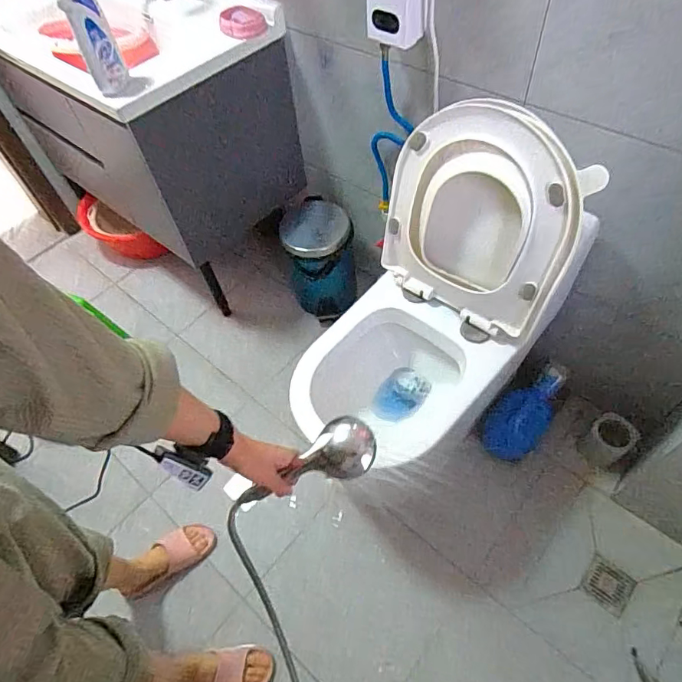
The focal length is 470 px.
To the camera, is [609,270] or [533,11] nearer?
[533,11]

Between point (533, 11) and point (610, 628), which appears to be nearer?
point (533, 11)

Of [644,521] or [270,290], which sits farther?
[270,290]

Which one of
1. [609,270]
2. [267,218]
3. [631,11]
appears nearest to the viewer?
[631,11]

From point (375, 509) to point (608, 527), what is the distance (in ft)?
1.935

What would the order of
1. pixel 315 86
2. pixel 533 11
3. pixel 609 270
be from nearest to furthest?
1. pixel 533 11
2. pixel 609 270
3. pixel 315 86

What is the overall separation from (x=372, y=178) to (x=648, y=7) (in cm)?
73.0

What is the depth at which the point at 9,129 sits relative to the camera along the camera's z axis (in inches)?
67.52

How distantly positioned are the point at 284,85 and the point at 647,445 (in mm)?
1357

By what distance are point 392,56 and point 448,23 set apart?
0.505ft

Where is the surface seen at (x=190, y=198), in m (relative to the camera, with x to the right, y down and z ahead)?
(-0.504, -0.479, 1.583)

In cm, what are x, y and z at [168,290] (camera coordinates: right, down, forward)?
(-64.6, -18.8, 176.8)

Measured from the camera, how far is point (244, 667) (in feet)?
3.499

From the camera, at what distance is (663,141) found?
2.597 feet

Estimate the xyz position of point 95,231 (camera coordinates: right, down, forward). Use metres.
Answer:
(-0.946, -0.421, 1.822)

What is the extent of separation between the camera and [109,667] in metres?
0.689

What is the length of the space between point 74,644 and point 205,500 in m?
0.699

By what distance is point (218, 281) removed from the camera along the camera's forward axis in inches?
67.46

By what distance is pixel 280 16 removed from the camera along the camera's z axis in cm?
121.9

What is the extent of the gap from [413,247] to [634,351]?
22.82 inches

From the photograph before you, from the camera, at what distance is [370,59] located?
1.092 m

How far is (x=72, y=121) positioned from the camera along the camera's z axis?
4.489ft

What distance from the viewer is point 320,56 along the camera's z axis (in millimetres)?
1236
